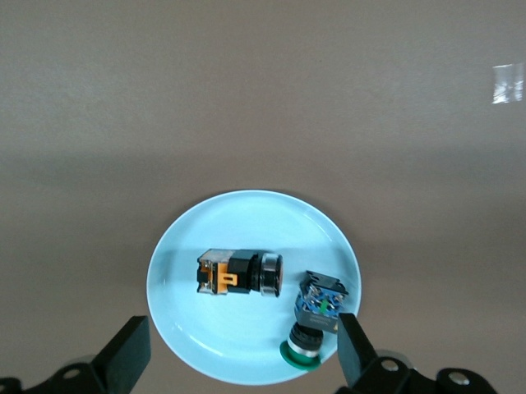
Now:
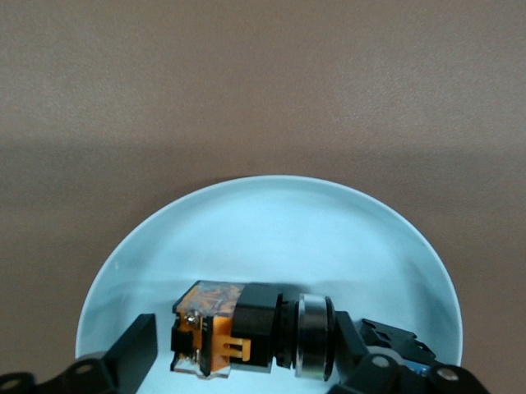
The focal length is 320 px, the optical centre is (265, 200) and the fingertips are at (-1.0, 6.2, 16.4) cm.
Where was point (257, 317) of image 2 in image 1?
[240, 264]
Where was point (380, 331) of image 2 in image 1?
[314, 276]
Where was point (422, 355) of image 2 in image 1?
[338, 288]
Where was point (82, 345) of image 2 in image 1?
[150, 282]
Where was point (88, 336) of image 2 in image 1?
[153, 276]
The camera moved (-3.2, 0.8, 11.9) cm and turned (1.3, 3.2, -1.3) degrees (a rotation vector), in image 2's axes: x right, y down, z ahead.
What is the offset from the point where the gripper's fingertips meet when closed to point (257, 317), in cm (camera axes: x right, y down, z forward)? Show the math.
Same point in image 1: (240, 264)
Lens distortion: small
Corrected for the turn = (240, 264) rotated by (-1.3, -3.2, 1.3) degrees = (220, 271)
Disparity in y = 271 - 317 = -46 px
Pixels from centre = 271 - 200 = 71 px
Depth = (focal length × move down - pixels from centre × move ahead) / disparity = (320 × 0.8 - 71 × 11.9) / (-46) = (256 - 844.9) / (-46) = -588.9 / (-46) = 12.8 cm
Right of the camera = (x - centre x) × depth / focal length = (257 - 265) × 12.8 / 320 = -0.3 cm
Down from the camera = (y - centre y) × depth / focal length = (317 - 200) × 12.8 / 320 = 4.7 cm
From the fingertips = (right, down, depth) - fingertips = (-0.3, 4.7, 12.8) - (-1.0, 6.2, 16.4) = (0.7, -1.5, -3.6) cm
Between the fingers? maybe
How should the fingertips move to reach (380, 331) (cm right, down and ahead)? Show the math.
Same point in image 1: (314, 276)
Lens distortion: small
Corrected for the turn = (314, 276) rotated by (-1.3, -3.2, 1.3) degrees = (294, 284)
Disparity in x = 294 - 380 = -86 px
Pixels from centre = 294 - 265 = 29 px
Depth = (focal length × move right - pixels from centre × move ahead) / disparity = (320 × (-3.2) - 29 × 11.9) / (-86) = (-1024 - 345.1) / (-86) = -1369.1 / (-86) = 15.9 cm
Right of the camera = (x - centre x) × depth / focal length = (380 - 265) × 15.9 / 320 = 5.7 cm
Down from the camera = (y - centre y) × depth / focal length = (331 - 200) × 15.9 / 320 = 6.5 cm
From the fingertips = (right, down, depth) - fingertips = (5.7, 6.5, 15.9) - (-1.0, 6.2, 16.4) = (6.7, 0.3, -0.5) cm
Between the fingers? no
